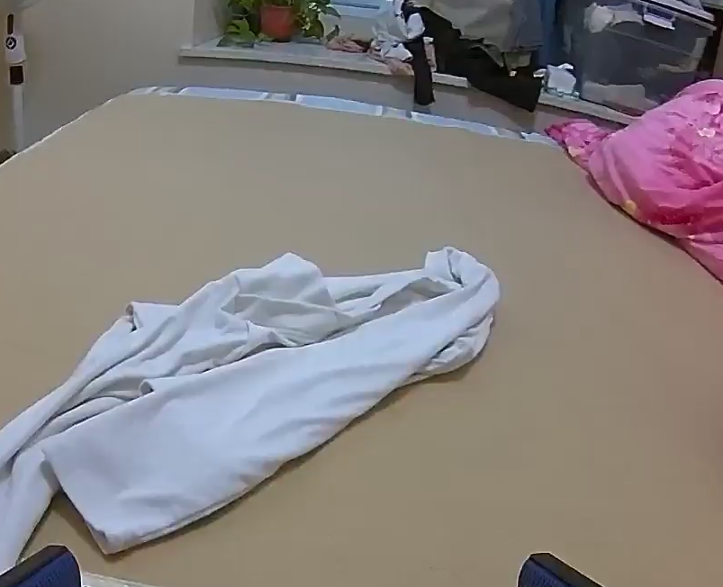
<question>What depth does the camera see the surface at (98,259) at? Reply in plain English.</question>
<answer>It's 79 centimeters away.</answer>
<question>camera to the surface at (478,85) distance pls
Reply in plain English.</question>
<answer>I'd estimate 220 centimeters.</answer>
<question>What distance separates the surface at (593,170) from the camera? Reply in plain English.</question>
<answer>About 146 centimeters.</answer>
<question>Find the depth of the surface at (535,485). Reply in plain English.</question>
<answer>About 55 centimeters from the camera.</answer>
